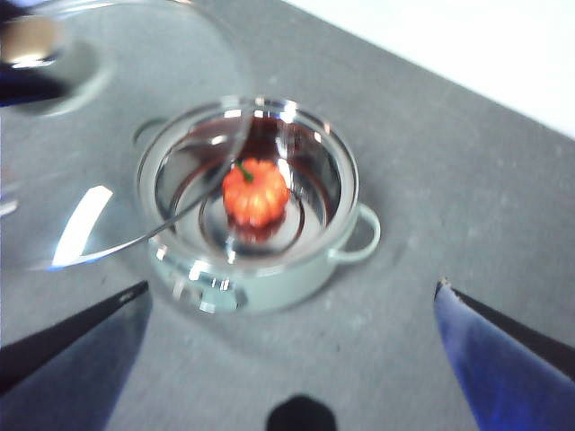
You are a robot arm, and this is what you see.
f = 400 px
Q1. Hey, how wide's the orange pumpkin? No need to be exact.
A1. 7 cm

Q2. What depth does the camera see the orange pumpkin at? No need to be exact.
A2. 45 cm

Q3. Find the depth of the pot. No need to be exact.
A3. 41 cm

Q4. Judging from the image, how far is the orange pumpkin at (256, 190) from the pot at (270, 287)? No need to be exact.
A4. 11 cm

